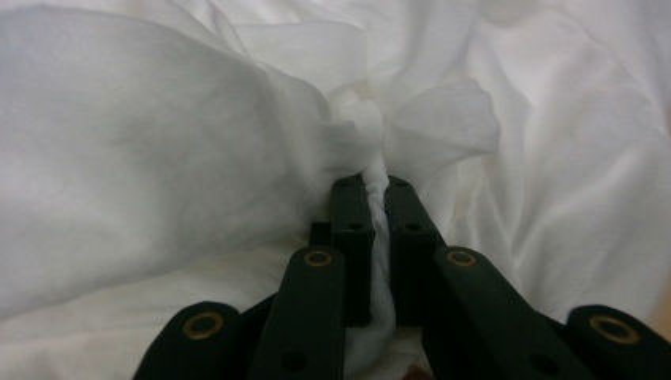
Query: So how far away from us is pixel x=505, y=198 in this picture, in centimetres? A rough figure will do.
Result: 13 centimetres
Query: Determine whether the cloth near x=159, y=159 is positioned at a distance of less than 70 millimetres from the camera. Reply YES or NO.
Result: NO
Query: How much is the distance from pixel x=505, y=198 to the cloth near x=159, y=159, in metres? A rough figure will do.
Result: 0.12 metres
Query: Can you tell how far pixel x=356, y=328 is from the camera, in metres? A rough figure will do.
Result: 0.08 metres
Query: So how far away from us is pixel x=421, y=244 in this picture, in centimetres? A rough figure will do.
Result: 8 centimetres
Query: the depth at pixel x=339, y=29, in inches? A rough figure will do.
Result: 7 inches
